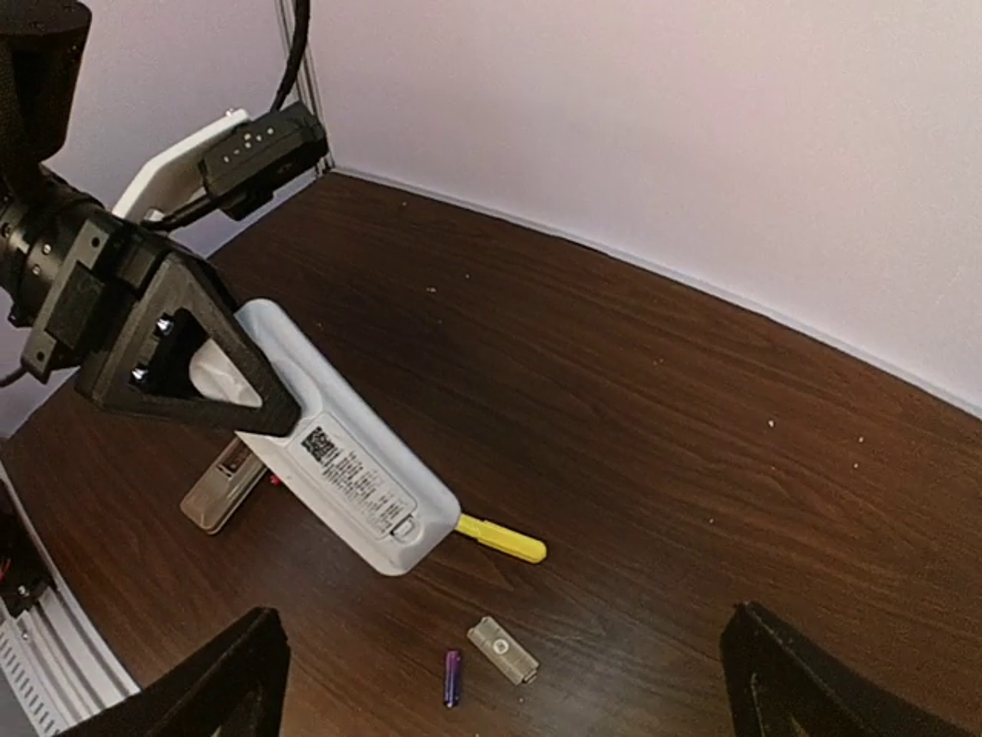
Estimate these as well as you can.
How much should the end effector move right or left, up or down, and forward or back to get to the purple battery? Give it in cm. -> 3.6 cm to the left, 25.6 cm down, 15.0 cm forward
